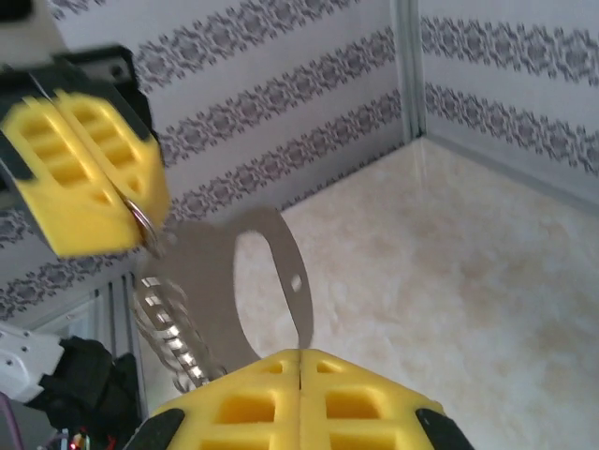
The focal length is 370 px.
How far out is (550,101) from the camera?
572 millimetres

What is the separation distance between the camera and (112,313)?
692mm

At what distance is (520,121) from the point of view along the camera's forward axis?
63.6cm

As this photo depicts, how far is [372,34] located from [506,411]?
26.95 inches

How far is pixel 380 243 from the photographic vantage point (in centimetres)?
63.3

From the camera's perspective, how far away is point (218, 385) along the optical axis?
73mm

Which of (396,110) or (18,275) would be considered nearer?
(18,275)

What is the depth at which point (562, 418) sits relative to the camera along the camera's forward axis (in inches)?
14.88

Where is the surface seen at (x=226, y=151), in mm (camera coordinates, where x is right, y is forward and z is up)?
(-146, 729, 153)

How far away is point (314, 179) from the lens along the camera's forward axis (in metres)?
0.859

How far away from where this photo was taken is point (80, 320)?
699 mm

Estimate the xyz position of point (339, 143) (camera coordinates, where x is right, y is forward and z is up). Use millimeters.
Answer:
(90, 838, 193)

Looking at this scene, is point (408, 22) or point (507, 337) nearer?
point (507, 337)

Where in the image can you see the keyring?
(281, 272)

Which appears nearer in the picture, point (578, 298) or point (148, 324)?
point (148, 324)

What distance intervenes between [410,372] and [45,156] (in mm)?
447

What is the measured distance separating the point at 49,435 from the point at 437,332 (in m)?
0.578

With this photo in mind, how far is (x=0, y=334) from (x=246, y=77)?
0.532 m
